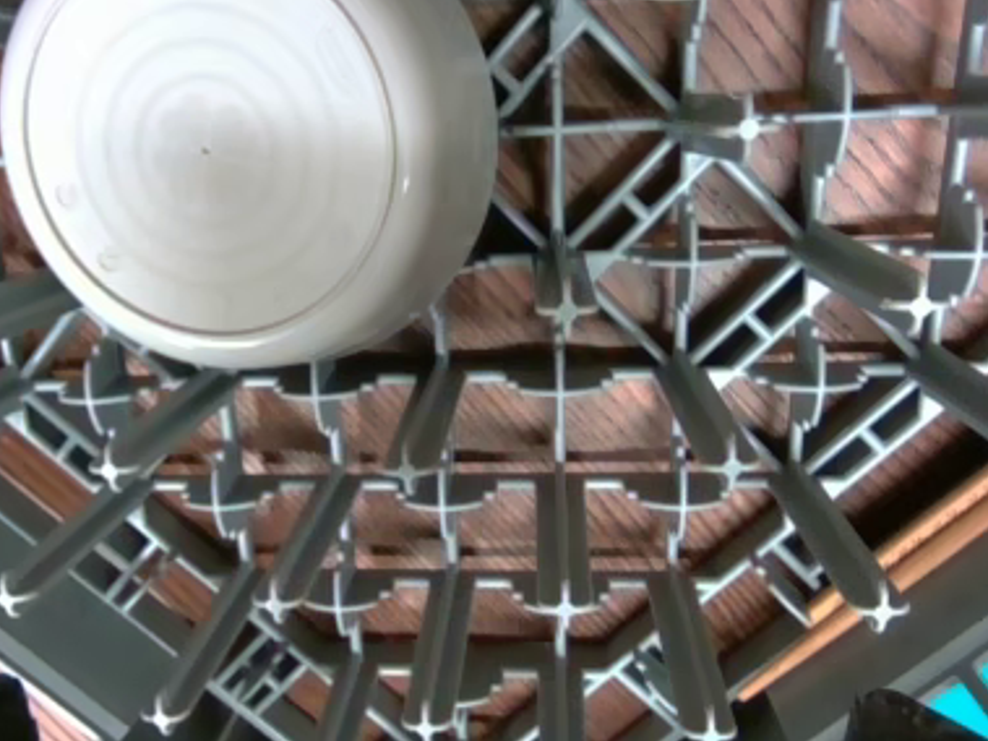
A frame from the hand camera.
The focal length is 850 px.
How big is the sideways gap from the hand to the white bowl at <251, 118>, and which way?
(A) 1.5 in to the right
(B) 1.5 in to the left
B
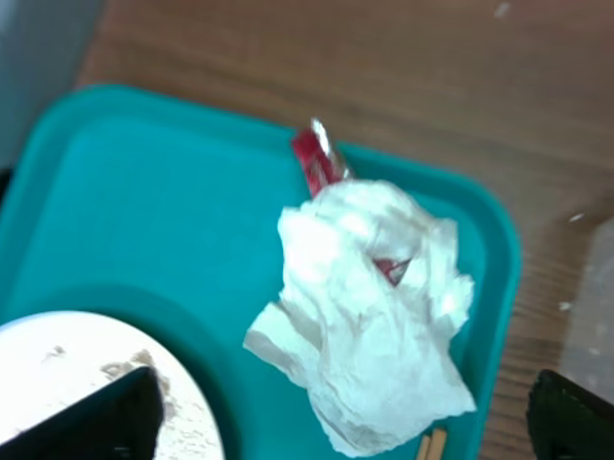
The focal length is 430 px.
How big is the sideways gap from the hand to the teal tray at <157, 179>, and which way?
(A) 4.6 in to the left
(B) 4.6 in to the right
A
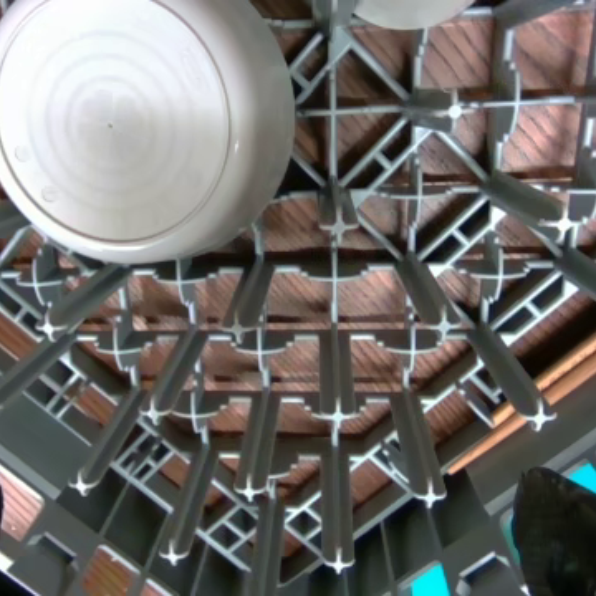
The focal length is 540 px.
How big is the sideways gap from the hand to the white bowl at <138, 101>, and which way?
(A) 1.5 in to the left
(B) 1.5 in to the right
A
